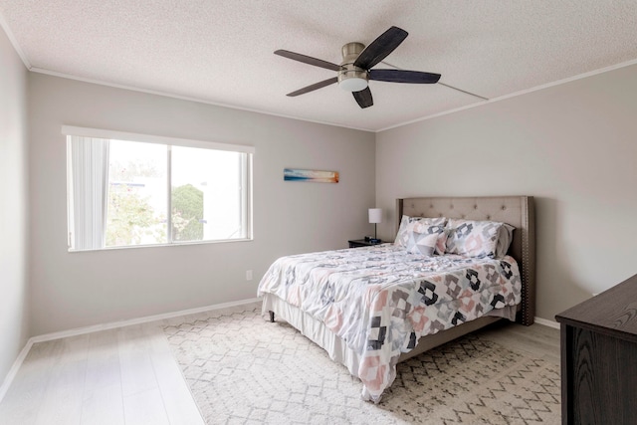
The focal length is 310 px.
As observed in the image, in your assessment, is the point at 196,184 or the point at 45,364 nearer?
the point at 45,364

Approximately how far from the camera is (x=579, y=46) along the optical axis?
7.61ft

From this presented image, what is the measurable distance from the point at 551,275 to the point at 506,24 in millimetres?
2417

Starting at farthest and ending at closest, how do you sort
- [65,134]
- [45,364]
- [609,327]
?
1. [65,134]
2. [45,364]
3. [609,327]

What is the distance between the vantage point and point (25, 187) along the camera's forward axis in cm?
260

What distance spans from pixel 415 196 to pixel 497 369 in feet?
8.37

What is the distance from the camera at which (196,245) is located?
11.6 ft

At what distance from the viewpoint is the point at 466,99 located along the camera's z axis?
3498 mm

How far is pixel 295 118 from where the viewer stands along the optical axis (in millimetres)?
4207

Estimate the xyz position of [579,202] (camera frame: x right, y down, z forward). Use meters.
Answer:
(2.45, -0.09, 2.90)

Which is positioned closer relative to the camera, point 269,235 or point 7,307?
point 7,307

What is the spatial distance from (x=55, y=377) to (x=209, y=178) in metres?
2.27

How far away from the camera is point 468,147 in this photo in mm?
3771

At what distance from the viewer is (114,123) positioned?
3074 mm

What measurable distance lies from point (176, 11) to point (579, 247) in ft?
12.5

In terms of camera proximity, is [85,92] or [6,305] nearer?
[6,305]

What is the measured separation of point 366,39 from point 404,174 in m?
2.66

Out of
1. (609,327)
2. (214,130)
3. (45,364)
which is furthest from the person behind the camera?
(214,130)

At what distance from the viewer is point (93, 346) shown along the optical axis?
2.67 metres

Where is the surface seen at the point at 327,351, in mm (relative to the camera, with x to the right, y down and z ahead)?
(72, 1067, 2367)

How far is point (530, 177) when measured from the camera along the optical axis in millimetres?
3232

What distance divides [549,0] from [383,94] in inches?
64.7

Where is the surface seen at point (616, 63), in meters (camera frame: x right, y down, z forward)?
(2.53, -1.27, 2.62)
